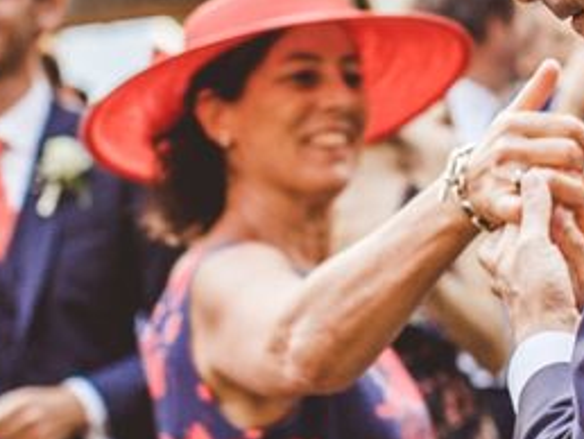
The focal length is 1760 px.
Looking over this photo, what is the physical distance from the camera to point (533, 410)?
2046mm

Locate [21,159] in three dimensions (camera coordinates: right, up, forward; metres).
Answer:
(-0.71, 0.16, 4.71)

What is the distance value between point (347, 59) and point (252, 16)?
9.0 inches

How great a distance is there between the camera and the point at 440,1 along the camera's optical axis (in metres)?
5.21

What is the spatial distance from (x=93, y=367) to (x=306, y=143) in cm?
148

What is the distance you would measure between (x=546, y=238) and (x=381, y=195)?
2390 mm

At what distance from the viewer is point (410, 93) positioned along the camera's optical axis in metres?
3.96

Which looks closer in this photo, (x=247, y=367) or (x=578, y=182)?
(x=578, y=182)

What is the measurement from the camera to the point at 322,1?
3403 millimetres

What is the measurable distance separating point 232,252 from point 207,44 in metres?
0.40

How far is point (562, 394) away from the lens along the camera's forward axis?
2026mm

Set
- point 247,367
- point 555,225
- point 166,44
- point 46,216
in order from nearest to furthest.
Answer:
point 555,225
point 247,367
point 166,44
point 46,216

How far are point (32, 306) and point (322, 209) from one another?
1358 millimetres

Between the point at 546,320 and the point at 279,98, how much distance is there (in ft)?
4.26

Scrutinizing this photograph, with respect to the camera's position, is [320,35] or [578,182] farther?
[320,35]

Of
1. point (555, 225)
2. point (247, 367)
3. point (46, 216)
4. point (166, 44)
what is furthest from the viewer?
point (46, 216)

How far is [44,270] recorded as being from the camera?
14.9ft

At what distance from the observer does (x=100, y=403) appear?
446 cm

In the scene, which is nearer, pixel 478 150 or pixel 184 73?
pixel 478 150

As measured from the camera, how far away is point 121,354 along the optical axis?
4.65m

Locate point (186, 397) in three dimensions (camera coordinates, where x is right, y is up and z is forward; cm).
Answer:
(-18, -31, 315)

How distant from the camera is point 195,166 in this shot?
3.49 meters

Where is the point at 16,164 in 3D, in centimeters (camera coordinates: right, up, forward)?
(-72, 15, 470)
